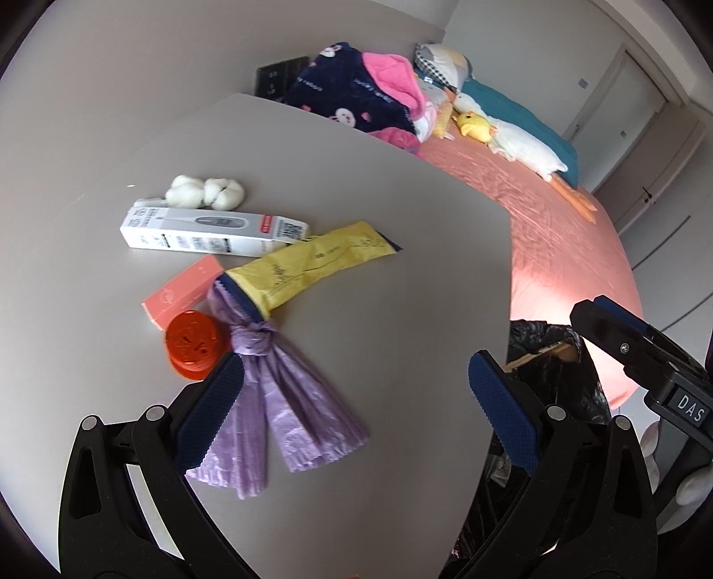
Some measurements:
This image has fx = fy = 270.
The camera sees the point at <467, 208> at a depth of 12.8 inches.
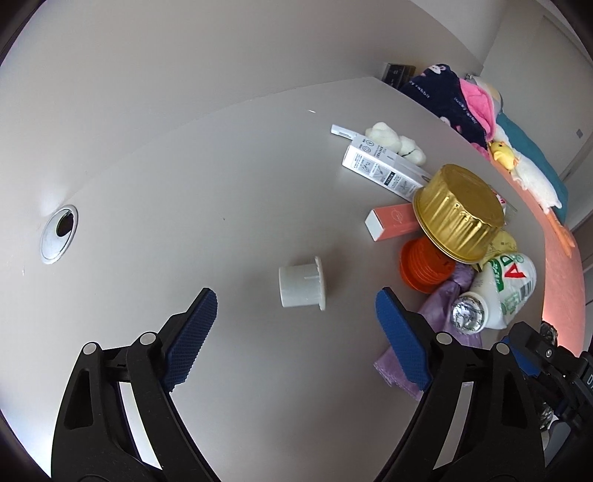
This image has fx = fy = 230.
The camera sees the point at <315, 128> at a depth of 9.3 inches.
